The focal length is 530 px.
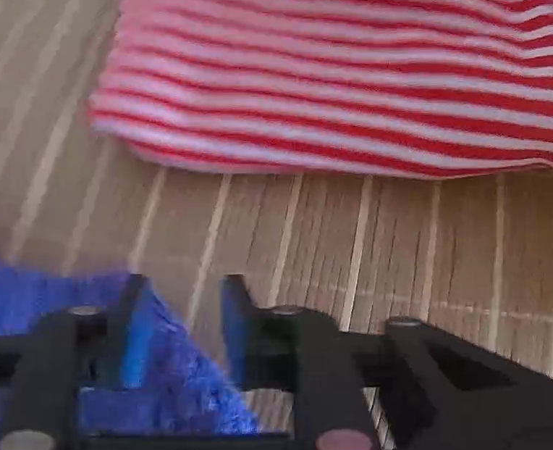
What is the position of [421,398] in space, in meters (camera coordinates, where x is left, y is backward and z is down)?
(-0.022, -0.074, 0.025)

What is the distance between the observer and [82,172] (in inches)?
7.55

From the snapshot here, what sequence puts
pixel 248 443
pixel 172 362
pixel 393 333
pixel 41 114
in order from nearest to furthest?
pixel 248 443 → pixel 393 333 → pixel 172 362 → pixel 41 114

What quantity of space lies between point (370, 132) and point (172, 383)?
0.101 metres

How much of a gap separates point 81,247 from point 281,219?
0.232 feet

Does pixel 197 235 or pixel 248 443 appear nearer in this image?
pixel 248 443

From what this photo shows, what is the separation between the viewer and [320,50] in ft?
0.584

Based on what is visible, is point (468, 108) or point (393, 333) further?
point (468, 108)

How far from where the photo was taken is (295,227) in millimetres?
182

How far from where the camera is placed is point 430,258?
0.579ft

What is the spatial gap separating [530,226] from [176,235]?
125mm

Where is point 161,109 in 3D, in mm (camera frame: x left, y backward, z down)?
(40, -181, -40)

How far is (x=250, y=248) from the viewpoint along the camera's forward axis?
0.589ft

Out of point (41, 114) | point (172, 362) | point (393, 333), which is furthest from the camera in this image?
point (41, 114)

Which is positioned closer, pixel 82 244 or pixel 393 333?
pixel 393 333

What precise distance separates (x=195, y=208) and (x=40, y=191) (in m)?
0.061

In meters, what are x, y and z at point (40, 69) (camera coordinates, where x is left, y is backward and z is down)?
(0.101, -0.211, -0.067)

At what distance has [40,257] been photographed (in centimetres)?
17.9

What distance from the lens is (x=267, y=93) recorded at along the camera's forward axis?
0.588 feet

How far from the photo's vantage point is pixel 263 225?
0.598 ft

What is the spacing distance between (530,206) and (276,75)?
0.339ft

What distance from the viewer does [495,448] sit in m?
0.059
